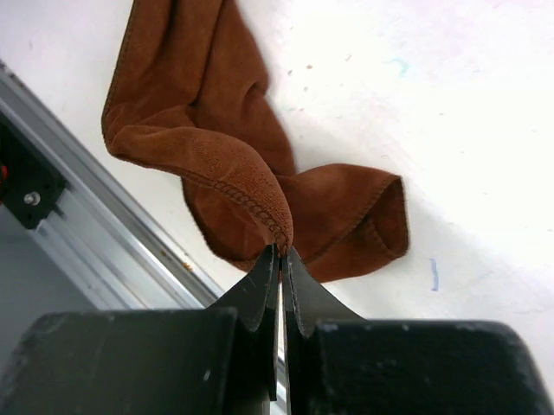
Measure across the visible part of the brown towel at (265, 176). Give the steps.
Physical span ≈ 25.2 cm
Endpoints: (127, 29), (358, 275)
Span in the image = √((358 - 127)² + (275 - 29)²) = 337 px
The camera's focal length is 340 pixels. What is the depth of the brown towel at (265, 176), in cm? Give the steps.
Depth = focal length × physical span / span in the image = 340 × 25.2 / 337 = 25.4 cm
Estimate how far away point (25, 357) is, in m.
0.03
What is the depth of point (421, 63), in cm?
23.3
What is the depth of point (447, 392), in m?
0.03
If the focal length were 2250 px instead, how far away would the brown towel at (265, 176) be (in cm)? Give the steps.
Depth = focal length × physical span / span in the image = 2250 × 25.2 / 337 = 168.2 cm
